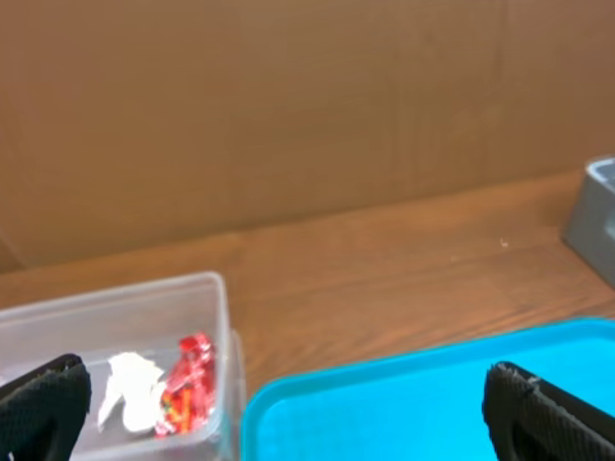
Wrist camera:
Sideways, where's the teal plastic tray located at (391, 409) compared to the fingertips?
Right by 100 millimeters.
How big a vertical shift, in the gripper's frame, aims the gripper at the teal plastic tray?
Down by 260 millimeters.
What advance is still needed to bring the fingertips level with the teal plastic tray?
Roughly 215 millimeters.
